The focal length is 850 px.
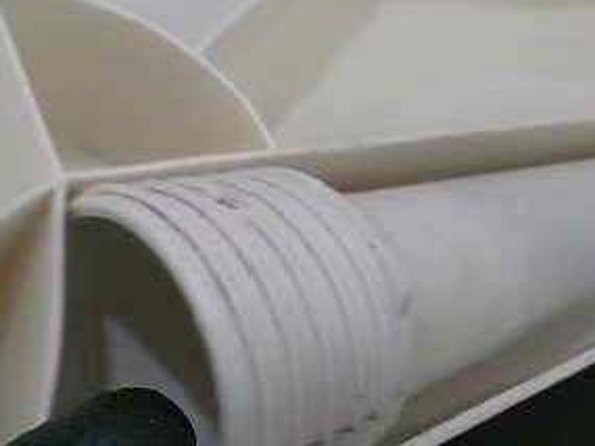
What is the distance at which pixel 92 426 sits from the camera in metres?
0.082

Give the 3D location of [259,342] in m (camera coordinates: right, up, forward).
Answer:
(-0.004, -0.014, 0.097)

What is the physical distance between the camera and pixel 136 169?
0.368 ft

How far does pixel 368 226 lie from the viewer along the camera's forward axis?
0.387 ft

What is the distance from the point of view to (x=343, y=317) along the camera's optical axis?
0.105 meters

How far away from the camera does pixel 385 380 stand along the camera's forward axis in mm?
112

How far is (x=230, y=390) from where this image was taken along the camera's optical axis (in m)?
0.095

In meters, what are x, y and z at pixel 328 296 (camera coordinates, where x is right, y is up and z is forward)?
(0.004, -0.009, 0.105)

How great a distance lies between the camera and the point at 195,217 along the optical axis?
0.336 ft

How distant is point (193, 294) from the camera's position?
0.313 feet

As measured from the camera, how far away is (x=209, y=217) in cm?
10.3
